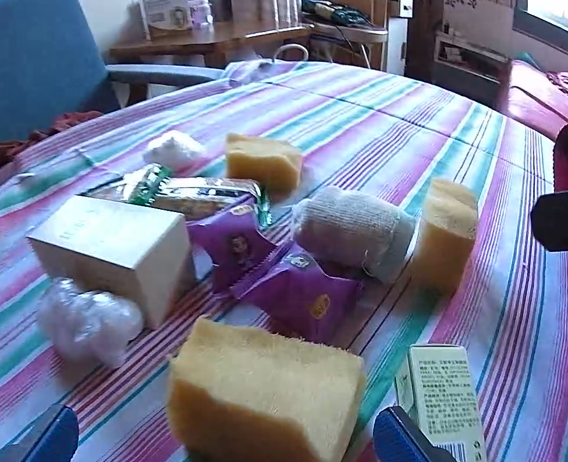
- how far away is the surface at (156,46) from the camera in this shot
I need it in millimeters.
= 941
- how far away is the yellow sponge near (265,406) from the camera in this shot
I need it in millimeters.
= 112
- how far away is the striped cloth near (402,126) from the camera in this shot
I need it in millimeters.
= 446
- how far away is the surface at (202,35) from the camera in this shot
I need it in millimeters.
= 991
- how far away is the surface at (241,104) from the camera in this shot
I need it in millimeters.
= 492
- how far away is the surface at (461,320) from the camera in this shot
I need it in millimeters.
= 203
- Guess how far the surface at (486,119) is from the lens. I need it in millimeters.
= 524
